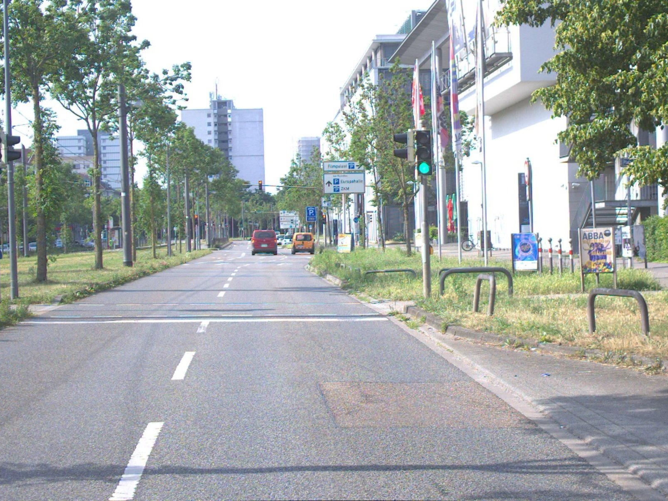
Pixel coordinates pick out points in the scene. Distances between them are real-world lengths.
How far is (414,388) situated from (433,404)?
4.15 ft

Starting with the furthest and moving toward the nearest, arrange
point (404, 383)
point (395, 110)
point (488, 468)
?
point (395, 110) → point (404, 383) → point (488, 468)

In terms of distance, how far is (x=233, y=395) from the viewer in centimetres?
1277

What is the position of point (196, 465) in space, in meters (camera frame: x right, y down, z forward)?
(-0.88, 1.36, 9.11)

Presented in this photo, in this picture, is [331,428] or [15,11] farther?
[15,11]

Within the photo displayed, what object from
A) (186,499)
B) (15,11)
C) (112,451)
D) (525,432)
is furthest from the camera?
(15,11)

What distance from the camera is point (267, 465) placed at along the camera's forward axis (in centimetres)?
904

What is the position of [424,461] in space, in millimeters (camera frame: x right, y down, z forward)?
(587, 1359, 9265)

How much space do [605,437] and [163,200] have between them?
6494cm

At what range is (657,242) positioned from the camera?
41230 mm

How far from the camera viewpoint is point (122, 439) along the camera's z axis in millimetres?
10091

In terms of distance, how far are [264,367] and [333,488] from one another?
7.00m

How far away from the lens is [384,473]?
8.77 m

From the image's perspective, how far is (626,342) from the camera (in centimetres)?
1486

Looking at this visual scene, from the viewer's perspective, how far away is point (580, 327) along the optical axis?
17364 mm

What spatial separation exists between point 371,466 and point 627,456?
1684 mm

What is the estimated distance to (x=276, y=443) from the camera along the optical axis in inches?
398

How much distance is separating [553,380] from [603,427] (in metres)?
3.01

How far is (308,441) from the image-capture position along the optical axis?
10.1 meters

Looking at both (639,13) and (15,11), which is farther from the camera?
(15,11)

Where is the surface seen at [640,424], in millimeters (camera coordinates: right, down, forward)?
(2290, 1290, 10686)

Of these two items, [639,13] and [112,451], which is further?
[639,13]

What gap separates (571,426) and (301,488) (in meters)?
3.12
